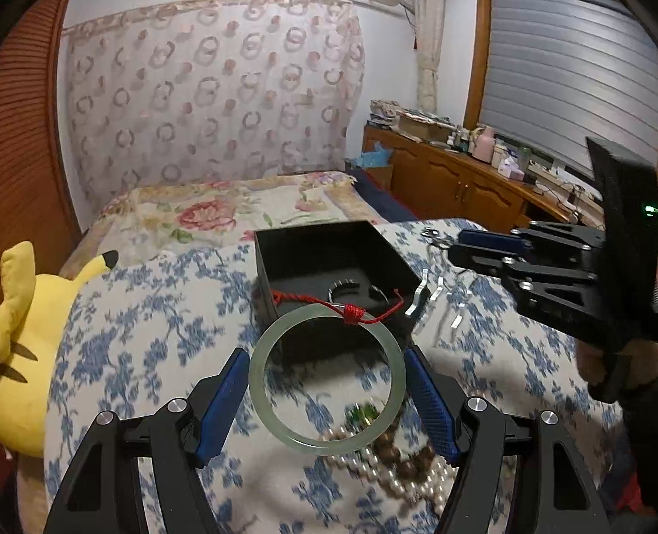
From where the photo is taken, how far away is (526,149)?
120.1 cm

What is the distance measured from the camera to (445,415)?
69mm

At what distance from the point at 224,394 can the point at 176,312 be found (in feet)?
0.651

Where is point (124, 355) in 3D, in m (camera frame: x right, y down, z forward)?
(-0.192, 0.080, 0.189)

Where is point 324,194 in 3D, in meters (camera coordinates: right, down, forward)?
(-0.020, -0.344, 1.250)

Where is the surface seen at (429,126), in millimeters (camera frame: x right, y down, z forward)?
(656, -936, 1524)

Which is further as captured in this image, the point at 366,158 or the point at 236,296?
the point at 366,158

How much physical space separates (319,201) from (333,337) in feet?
3.365

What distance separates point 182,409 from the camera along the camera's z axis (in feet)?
0.216

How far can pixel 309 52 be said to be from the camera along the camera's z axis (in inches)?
60.82

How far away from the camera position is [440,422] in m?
0.070

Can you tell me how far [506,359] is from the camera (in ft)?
0.744

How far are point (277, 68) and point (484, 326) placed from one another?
2069mm

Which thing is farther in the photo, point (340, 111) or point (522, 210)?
point (340, 111)

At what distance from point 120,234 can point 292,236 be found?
916mm

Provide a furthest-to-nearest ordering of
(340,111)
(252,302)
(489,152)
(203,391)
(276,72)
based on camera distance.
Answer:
(340,111)
(276,72)
(489,152)
(252,302)
(203,391)

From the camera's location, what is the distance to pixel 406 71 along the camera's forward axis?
73.95 inches

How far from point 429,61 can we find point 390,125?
685 mm

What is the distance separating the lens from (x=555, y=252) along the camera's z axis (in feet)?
0.507

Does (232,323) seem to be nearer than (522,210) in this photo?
Yes

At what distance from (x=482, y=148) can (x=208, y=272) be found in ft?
5.694

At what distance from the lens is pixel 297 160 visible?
205.4cm

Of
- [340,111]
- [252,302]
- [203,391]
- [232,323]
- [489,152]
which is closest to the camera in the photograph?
[203,391]
